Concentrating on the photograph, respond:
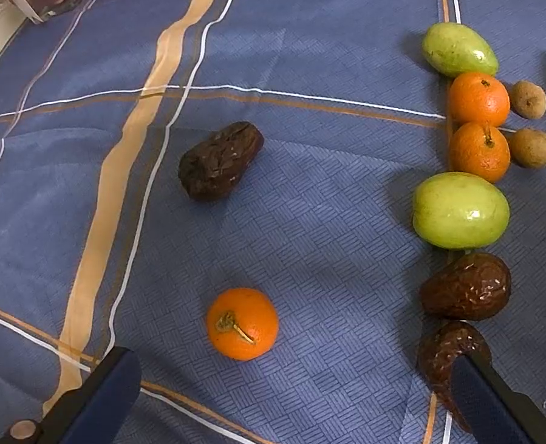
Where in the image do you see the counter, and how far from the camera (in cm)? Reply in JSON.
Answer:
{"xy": [317, 14], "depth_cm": 27.0}

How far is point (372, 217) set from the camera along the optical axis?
19.9cm

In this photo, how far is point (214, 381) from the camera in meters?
0.18

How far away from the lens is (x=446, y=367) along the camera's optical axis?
13.9 cm

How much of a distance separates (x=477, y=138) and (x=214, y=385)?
0.19 meters

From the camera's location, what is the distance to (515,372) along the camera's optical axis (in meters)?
0.15

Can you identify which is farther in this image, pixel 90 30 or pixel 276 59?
pixel 90 30

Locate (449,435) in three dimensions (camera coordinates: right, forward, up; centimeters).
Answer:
(8.5, 14.4, -10.3)

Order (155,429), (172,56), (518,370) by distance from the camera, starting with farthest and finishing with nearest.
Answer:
(172,56) > (155,429) > (518,370)

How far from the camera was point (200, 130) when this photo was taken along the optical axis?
25.0 centimetres

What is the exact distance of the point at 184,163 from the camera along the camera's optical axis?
210mm

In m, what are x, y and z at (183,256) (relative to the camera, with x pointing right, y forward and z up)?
(-0.053, 0.217, -0.020)

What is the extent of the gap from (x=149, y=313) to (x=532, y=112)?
0.27 m

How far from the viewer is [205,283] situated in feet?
0.68

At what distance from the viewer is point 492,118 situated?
0.18 metres

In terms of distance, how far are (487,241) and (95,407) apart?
0.18 meters

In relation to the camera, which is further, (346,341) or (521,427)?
(346,341)

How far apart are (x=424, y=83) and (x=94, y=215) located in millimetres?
246
